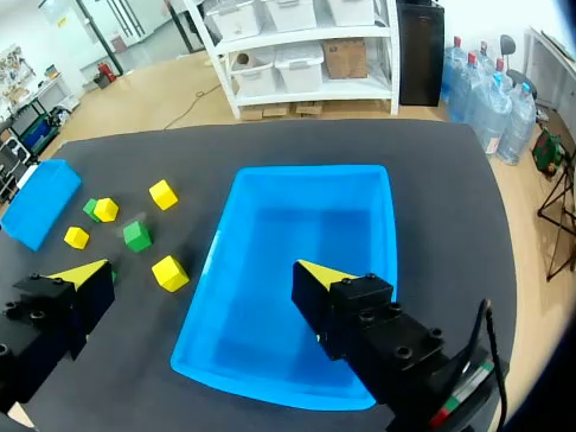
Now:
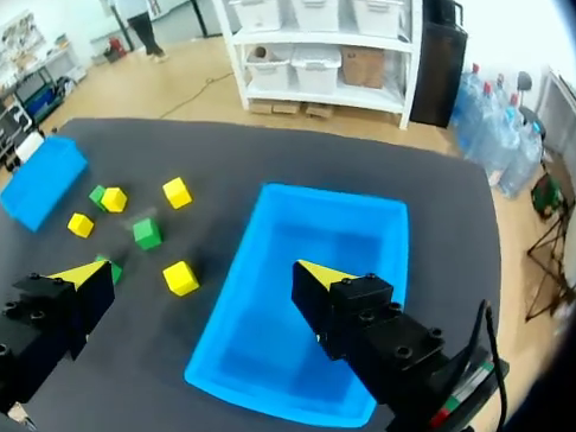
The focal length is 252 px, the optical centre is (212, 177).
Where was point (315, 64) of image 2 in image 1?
[298, 63]
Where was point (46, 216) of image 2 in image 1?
[46, 235]
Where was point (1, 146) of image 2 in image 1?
[2, 181]
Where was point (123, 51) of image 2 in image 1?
[113, 76]
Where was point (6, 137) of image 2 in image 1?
[6, 171]
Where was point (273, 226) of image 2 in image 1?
[255, 212]
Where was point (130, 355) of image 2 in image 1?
[128, 355]
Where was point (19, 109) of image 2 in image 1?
[16, 143]
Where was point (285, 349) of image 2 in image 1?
[278, 334]
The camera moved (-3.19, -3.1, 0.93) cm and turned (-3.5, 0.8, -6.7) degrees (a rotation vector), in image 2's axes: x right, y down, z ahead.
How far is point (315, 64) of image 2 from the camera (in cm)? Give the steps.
Same point in image 1: (298, 63)
Lens distortion: too large to triangulate
Depth ≈ 122.2 cm
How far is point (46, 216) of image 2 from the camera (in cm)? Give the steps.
Same point in image 1: (46, 235)
Lens distortion: too large to triangulate
Depth ≈ 47.2 cm
